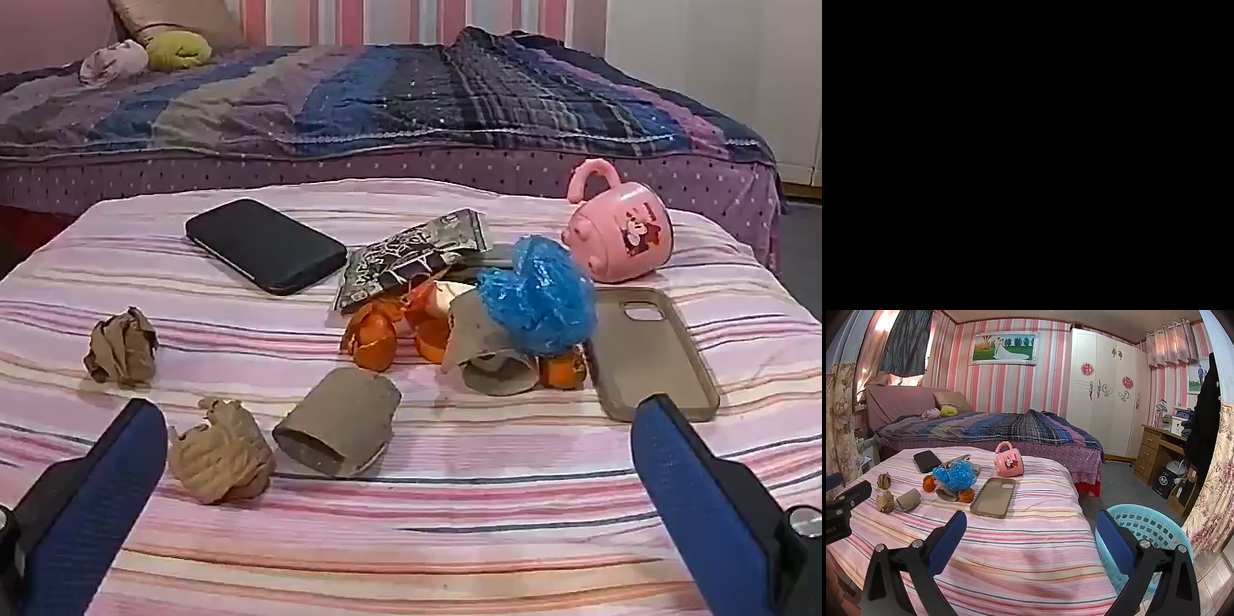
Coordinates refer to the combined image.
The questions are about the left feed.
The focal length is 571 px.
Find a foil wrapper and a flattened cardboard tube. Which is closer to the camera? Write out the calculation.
Foil wrapper: pixel (411, 259), depth: about 40.1 cm
Flattened cardboard tube: pixel (339, 424), depth: about 26.7 cm
Comparison: 26.7 < 40.1
Answer: flattened cardboard tube
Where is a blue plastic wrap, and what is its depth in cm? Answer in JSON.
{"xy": [535, 295], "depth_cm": 28.7}
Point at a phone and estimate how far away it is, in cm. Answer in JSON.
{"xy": [263, 245], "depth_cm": 47.9}
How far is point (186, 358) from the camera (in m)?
0.350
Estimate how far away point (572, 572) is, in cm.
20.5
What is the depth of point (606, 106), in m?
1.100
